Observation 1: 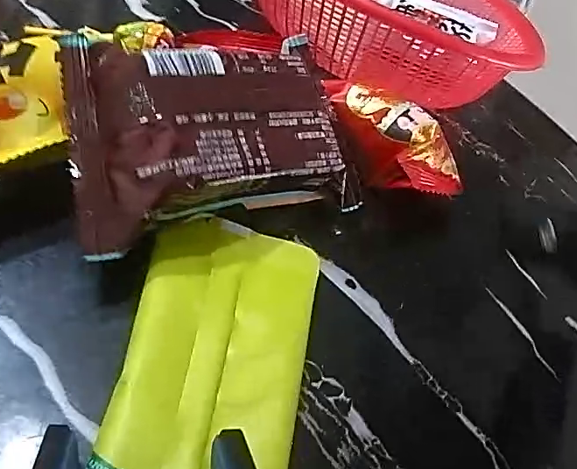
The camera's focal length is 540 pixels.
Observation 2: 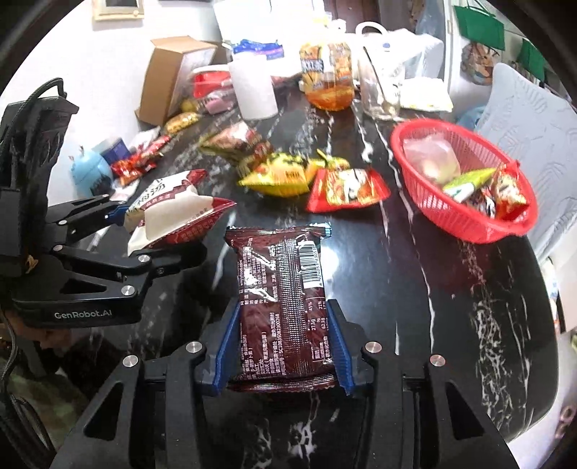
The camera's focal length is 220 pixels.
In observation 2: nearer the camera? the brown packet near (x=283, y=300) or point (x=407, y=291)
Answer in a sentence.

Of the brown packet near (x=283, y=300) and point (x=407, y=291), nearest the camera position is the brown packet near (x=283, y=300).

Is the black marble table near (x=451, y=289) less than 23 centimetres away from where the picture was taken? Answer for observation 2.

yep

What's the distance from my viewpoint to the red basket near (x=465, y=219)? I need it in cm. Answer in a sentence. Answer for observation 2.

The depth at the red basket near (x=465, y=219) is 12.7 centimetres.

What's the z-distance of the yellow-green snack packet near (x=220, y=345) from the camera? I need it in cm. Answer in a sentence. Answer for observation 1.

The yellow-green snack packet near (x=220, y=345) is at a depth of 14.5 centimetres.

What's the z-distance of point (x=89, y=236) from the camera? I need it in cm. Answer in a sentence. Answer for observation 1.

Point (x=89, y=236) lies at roughly 13.4 centimetres from the camera.

